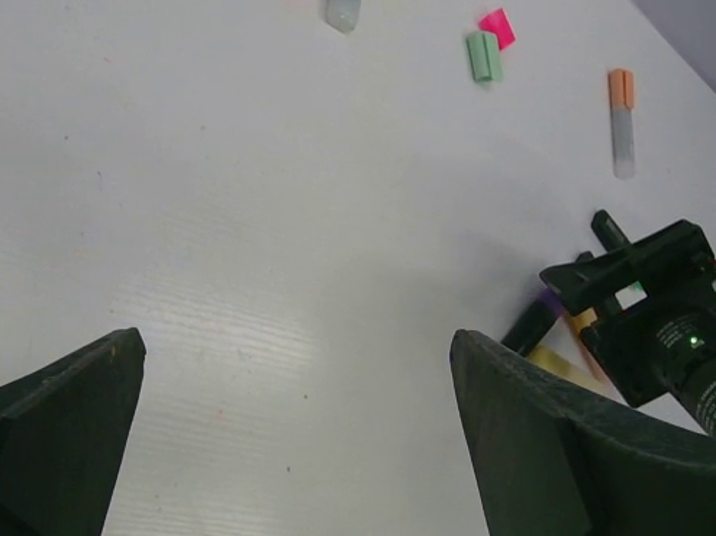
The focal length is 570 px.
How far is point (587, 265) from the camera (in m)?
0.437
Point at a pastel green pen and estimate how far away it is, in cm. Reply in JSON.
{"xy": [345, 10], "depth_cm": 39.3}
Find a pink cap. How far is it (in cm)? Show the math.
Location: (496, 23)
Edge pixels: (489, 15), (509, 45)
Size in the image = √((509 - 489)² + (45 - 15)²) = 36 px
Physical size ≈ 3.1 cm
Depth = focal length × physical size / size in the image = 570 × 3.1 / 36 = 49.1 cm
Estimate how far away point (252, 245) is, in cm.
34.4
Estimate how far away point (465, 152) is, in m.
0.463
